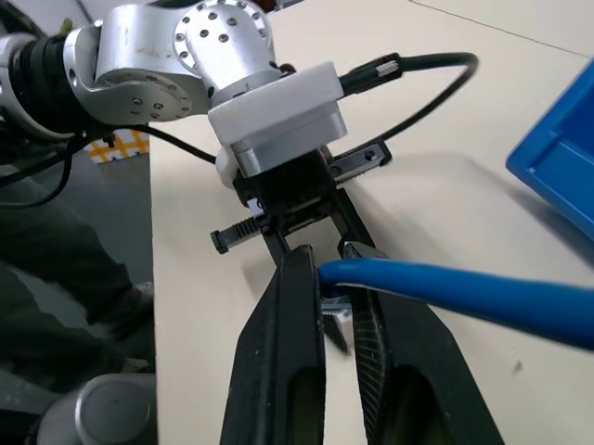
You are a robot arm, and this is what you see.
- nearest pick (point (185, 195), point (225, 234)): Point (225, 234).
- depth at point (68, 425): 297 mm.
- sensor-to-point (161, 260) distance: 264 mm.
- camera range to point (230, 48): 185 mm.
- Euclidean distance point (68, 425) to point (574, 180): 394 mm.
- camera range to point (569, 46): 321 mm.
